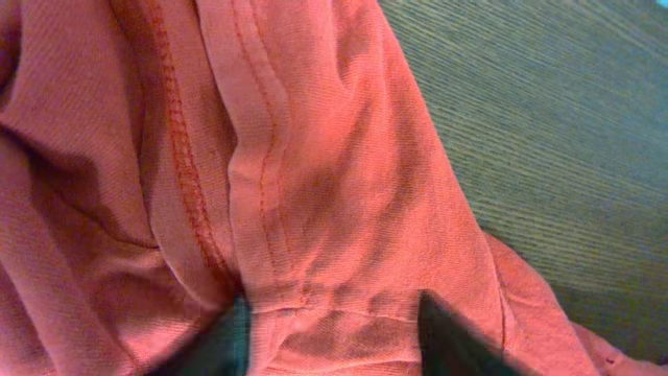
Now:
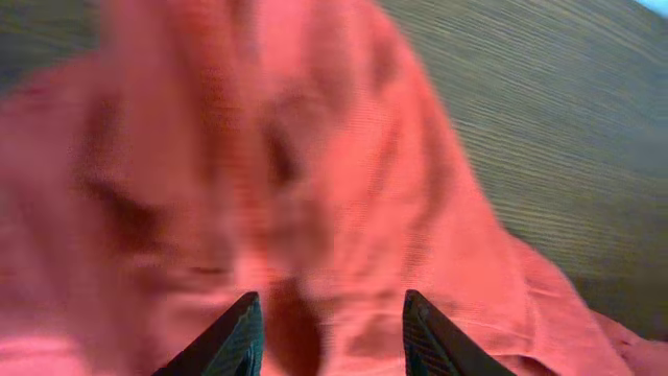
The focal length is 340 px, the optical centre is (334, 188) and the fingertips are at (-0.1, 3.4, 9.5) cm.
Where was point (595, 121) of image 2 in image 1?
[591, 120]
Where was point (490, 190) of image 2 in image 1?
[472, 186]
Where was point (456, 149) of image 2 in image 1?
[434, 134]
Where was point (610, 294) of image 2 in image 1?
[599, 307]
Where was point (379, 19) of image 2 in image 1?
out of view
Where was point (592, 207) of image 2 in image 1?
[585, 213]
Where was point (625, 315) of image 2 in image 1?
[616, 332]
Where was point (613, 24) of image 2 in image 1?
[618, 17]
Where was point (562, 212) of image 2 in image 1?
[551, 216]
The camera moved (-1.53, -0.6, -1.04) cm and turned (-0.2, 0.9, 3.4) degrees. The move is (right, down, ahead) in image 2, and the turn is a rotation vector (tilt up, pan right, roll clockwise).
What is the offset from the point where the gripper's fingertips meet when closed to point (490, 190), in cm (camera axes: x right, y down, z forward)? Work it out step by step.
In image 1: (472, 186)
Lens distortion: small
Corrected for the turn = (472, 186) rotated by (0.2, -0.9, -3.4) degrees = (465, 177)
Disparity in x = 465 - 490 = -25 px
Pixels from centre = 465 - 334 = 131 px
Depth = (focal length * move right - pixels from centre * move ahead) / disparity = (340 * (-1.53) - 131 * (-1.04)) / (-25) = (-520.2 - (-136.24)) / (-25) = -383.96 / (-25) = 15.4 cm
Right of the camera = (x - centre x) * depth / focal length = (490 - 334) * 15.4 / 340 = 7.1 cm
Down from the camera = (y - centre y) * depth / focal length = (190 - 188) * 15.4 / 340 = 0.1 cm
From the fingertips = (right, down, depth) - fingertips = (7.1, 0.1, 15.4) - (-0.1, 3.4, 9.5) = (7.2, -3.3, 5.9) cm
If I closed now, would that point be between the fingertips? no
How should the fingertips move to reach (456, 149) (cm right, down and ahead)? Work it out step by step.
In image 1: (434, 134)
Lens distortion: small
Corrected for the turn = (434, 134) rotated by (0.2, -0.9, -3.4) degrees = (425, 127)
Disparity in x = 425 - 456 = -31 px
Pixels from centre = 425 - 334 = 91 px
Depth = (focal length * move right - pixels from centre * move ahead) / disparity = (340 * (-1.53) - 91 * (-1.04)) / (-31) = (-520.2 - (-94.64)) / (-31) = -425.56 / (-31) = 13.7 cm
Right of the camera = (x - centre x) * depth / focal length = (456 - 334) * 13.7 / 340 = 4.9 cm
Down from the camera = (y - centre y) * depth / focal length = (149 - 188) * 13.7 / 340 = -1.6 cm
From the fingertips = (right, down, depth) - fingertips = (4.9, -1.6, 13.7) - (-0.1, 3.4, 9.5) = (5.0, -5.0, 4.2) cm
If I closed now, would that point be between the fingertips? no
